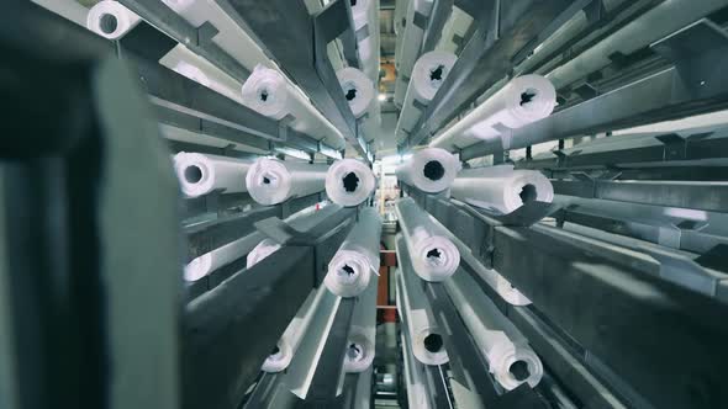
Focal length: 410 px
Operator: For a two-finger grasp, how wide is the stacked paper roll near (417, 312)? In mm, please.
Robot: 176 millimeters
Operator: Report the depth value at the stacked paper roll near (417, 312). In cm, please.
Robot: 279 centimeters
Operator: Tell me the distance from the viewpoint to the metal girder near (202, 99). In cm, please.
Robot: 195 centimeters
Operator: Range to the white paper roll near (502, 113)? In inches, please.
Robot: 83 inches
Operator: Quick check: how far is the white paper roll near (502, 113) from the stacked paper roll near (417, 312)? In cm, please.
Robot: 141 centimeters
